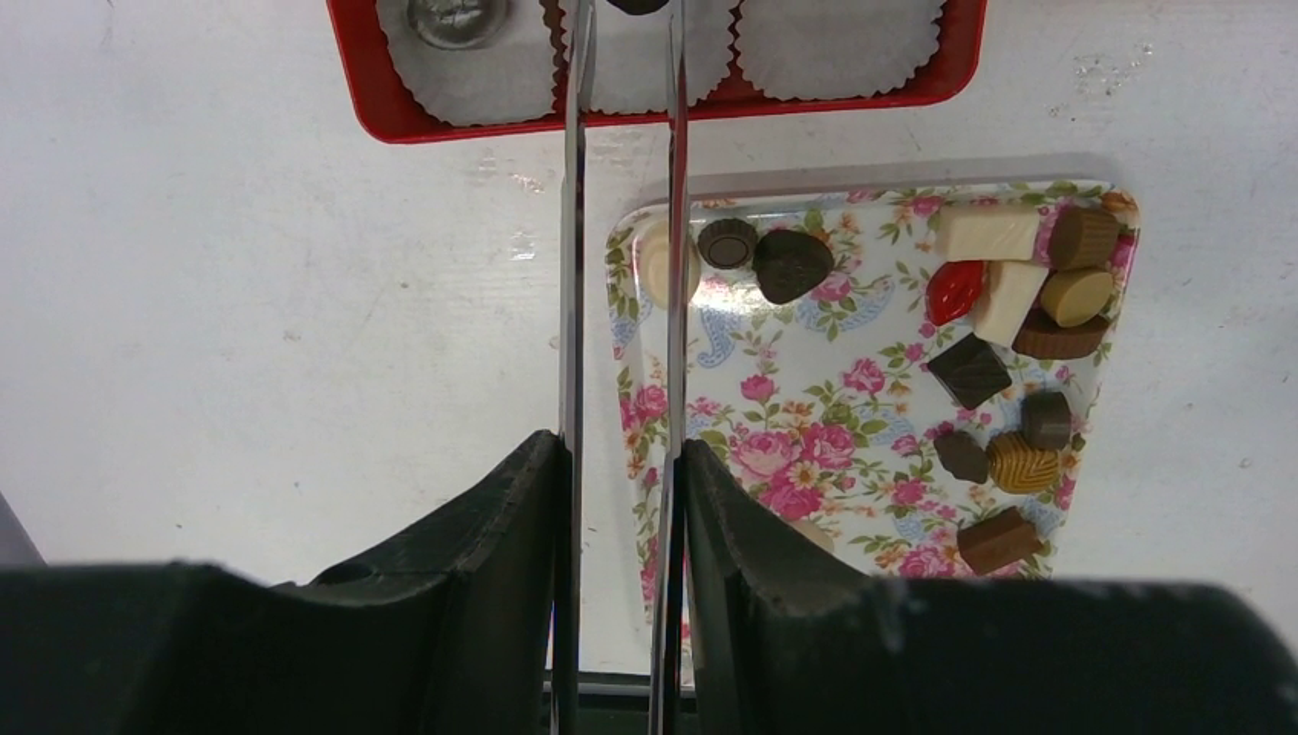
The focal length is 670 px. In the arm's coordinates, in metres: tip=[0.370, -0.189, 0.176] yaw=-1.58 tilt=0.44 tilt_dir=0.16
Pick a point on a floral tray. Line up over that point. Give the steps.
Floral tray: pixel (766, 414)
Where the gripper would land: (664, 262)
Error right in the picture ≈ 0.050 m
Error up in the picture ≈ -0.080 m
Picture right, in the arm's axes = (cos(yaw), sin(yaw)) = (cos(-1.58), sin(-1.58)) = (-0.009, -1.000)
Picture up, in the arm's axes = (-sin(yaw), cos(yaw)) = (1.000, -0.009)
Move = error right · picture right + error up · picture up = 0.050 · (-0.009, -1.000) + (-0.080) · (1.000, -0.009) = (-0.080, -0.049) m
Goal = tip + move = (0.370, -0.189) + (-0.080, -0.049) = (0.290, -0.238) m
Length of the move = √((-0.080)² + (-0.049)²) = 0.094 m
Already lined up (within 0.02 m)? 0.094 ≥ 0.02, so no
